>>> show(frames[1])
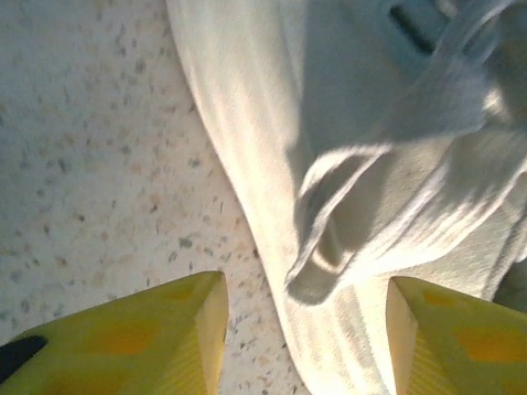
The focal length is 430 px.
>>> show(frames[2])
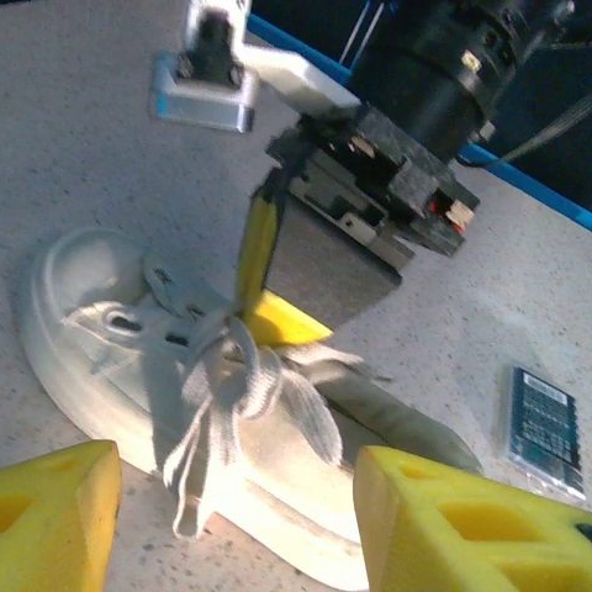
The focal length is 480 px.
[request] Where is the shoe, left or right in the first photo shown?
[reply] right
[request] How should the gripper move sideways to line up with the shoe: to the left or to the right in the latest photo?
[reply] left
